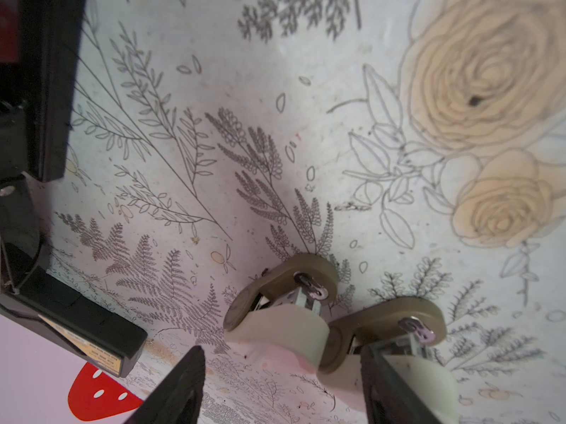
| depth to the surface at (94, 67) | 0.091 metres |
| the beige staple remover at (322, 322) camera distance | 0.089 metres |
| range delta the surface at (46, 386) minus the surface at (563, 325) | 0.272 metres |
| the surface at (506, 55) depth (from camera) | 0.058 metres |
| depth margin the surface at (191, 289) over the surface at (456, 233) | 0.075 metres |
